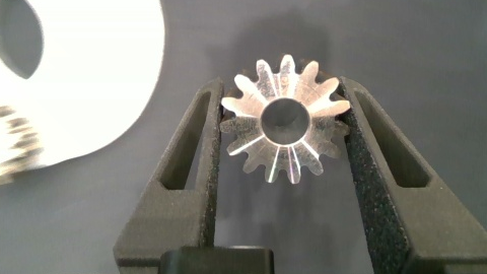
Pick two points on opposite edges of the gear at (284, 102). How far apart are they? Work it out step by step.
Real size ≈ 3.6 cm
Edges: (282, 168), (287, 54)
Size in the image = √((287 - 282)² + (168 - 54)²) = 114 px
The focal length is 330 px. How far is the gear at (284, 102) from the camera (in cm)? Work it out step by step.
Distance from the camera = focal length · real size / size in the image = 330 · 3.6 / 114 = 10.4 cm
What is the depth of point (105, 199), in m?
0.187
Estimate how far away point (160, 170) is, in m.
0.081
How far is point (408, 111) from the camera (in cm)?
16.5
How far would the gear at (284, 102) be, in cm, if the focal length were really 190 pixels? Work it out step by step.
Distance from the camera = focal length · real size / size in the image = 190 · 3.6 / 114 = 6.0 cm
